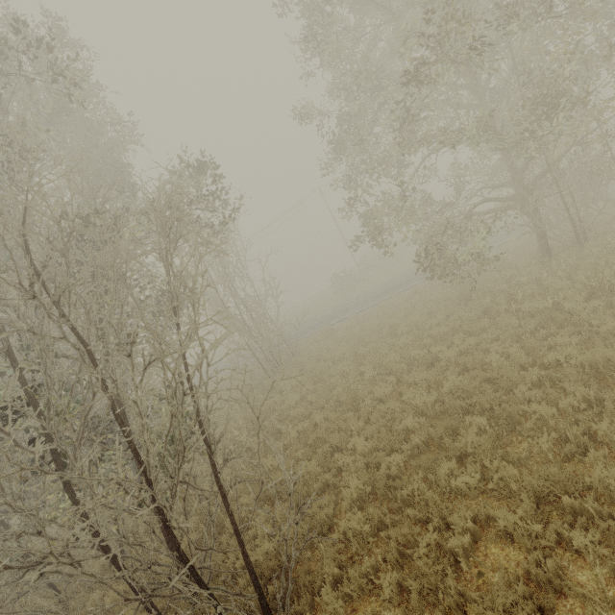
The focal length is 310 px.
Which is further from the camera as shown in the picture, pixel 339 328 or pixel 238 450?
pixel 339 328

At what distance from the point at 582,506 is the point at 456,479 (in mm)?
1832

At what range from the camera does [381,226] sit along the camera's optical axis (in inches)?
557

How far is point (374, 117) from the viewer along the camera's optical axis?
14227mm

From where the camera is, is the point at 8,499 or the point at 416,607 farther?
the point at 8,499

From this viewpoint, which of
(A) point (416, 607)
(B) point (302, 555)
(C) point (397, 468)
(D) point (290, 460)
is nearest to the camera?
(A) point (416, 607)

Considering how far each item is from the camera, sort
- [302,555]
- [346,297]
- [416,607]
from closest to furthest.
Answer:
[416,607] < [302,555] < [346,297]

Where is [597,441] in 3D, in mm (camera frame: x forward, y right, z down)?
(5219, 4917, 2275)

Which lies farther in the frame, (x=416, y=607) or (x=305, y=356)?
(x=305, y=356)

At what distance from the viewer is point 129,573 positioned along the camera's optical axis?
385 cm

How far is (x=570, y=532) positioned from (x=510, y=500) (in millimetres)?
791

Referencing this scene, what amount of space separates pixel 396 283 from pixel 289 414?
609 inches

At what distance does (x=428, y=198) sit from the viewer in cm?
1398

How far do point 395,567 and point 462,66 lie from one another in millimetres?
9951

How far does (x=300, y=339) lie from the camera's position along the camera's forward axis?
2342cm

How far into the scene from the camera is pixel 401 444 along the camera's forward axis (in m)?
7.38

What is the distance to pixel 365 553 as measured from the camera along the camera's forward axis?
5.14m

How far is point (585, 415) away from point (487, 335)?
4.51 meters

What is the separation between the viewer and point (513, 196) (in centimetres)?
1292

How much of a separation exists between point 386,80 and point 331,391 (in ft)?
38.6

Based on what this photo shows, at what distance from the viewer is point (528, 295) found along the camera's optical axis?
1002cm

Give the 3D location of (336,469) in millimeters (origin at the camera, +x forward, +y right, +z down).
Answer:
(7621, 726, 4013)
